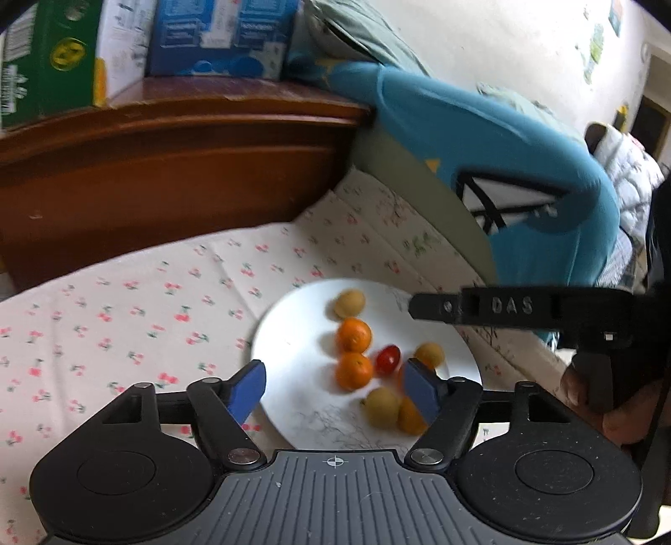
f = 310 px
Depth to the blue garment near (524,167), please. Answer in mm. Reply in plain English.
The depth is 209 mm.
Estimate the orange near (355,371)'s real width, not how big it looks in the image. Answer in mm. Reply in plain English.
Approximately 28 mm.
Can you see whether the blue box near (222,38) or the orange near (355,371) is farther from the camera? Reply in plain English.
the blue box
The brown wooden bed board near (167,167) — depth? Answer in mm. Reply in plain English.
About 269 mm from the camera.
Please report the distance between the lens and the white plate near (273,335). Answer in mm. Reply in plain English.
It's 254 mm away.
